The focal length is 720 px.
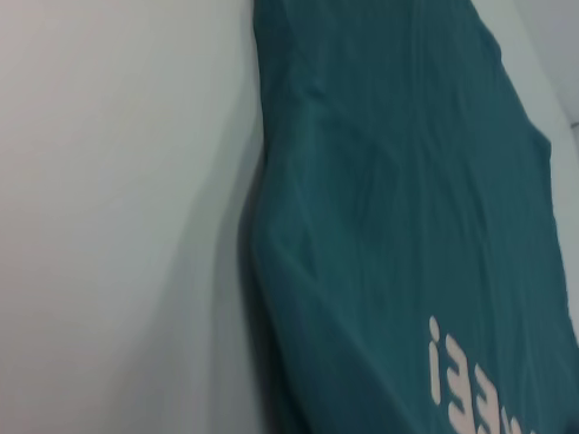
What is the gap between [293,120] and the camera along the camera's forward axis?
0.29 metres

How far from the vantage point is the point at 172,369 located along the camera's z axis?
0.661 ft

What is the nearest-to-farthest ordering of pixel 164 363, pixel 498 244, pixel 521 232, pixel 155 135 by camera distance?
pixel 164 363
pixel 155 135
pixel 498 244
pixel 521 232

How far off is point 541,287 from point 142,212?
1.676 feet

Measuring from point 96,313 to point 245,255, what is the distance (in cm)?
7.6

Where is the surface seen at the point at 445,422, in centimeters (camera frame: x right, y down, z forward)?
(7.7, 10.2, 35.1)

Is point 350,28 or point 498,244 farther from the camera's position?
point 498,244

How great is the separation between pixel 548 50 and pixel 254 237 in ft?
3.25

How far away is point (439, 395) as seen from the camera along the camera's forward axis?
356 millimetres

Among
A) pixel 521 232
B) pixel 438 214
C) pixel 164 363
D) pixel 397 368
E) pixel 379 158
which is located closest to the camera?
pixel 164 363

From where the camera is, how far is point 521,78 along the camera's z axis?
91.1cm

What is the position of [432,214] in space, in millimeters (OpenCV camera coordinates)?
(87, -2, 433)

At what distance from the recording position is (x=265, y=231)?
0.25 m

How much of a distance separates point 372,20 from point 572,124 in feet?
2.91

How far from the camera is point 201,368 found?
212 mm

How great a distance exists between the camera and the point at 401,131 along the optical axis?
0.43 metres

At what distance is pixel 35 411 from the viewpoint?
0.525 ft

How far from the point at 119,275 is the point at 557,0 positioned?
1008mm

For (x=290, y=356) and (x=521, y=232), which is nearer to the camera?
(x=290, y=356)

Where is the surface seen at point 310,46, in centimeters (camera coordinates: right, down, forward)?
(1.0, -8.1, 34.4)

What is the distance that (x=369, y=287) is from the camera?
32.1 centimetres

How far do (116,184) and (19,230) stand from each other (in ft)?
0.13

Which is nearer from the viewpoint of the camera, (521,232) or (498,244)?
(498,244)
